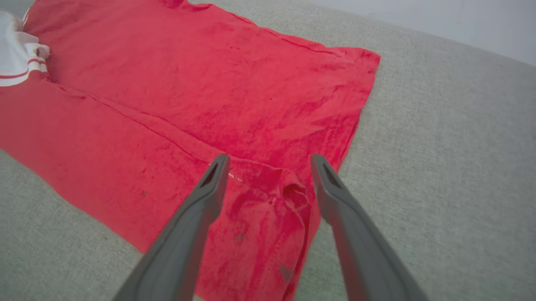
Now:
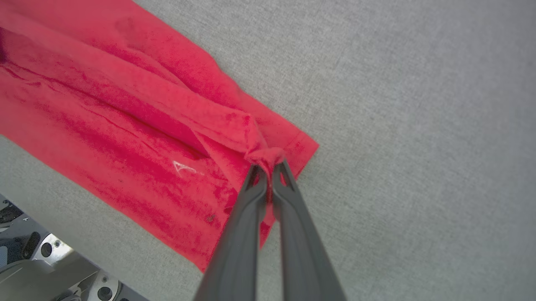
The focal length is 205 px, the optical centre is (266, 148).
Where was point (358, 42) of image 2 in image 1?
[363, 145]
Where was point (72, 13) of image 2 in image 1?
[64, 143]
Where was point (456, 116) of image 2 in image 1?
[490, 209]
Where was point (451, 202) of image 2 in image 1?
out of view
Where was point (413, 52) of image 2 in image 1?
[421, 147]
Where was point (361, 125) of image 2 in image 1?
[392, 238]
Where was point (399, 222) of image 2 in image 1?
out of view
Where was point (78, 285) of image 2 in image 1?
out of view
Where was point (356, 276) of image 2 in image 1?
out of view
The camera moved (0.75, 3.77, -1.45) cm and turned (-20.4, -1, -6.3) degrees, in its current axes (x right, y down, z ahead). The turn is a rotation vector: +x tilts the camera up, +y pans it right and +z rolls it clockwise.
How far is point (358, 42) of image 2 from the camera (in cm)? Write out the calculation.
Match in image 1: (363, 145)
Lens distortion: small
With the camera's turn undone = (363, 145) rotated by (20.4, 1, 6.3) degrees = (378, 80)
Parallax in y = 80 - 42 = 38 px
Pixels from centre = 80 - 148 = -68 px
Depth = (focal length · move down - pixels from centre · move ahead) / parallax = (205 · 3.77 - (-68) · (-1.45)) / 38 = (772.85 - 98.6) / 38 = 674.25 / 38 = 17.7 cm
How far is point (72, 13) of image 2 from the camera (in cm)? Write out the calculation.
Match in image 1: (64, 143)
Lens distortion: too large to triangulate
Depth ≈ 16.4 cm
